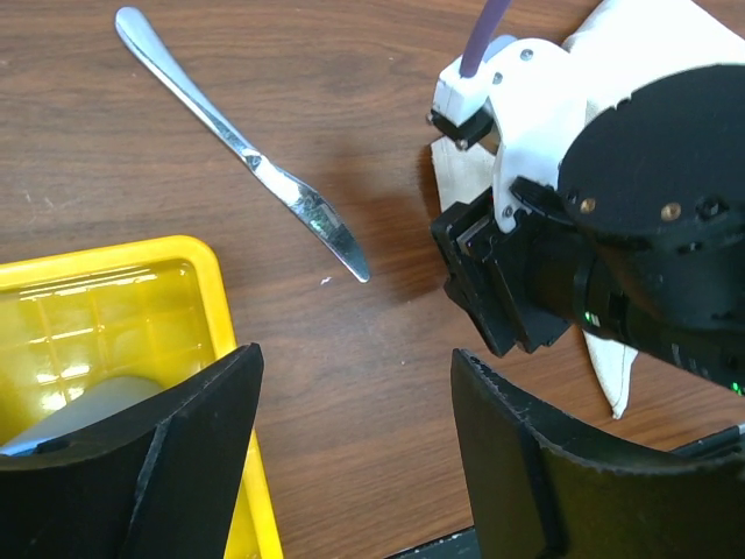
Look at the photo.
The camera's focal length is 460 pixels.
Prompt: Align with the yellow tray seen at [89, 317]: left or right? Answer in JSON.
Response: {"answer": "left"}

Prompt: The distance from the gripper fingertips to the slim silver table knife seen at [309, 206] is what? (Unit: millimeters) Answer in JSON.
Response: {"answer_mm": 189}

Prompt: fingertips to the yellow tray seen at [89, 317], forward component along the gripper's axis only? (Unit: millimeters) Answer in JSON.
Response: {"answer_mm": 88}

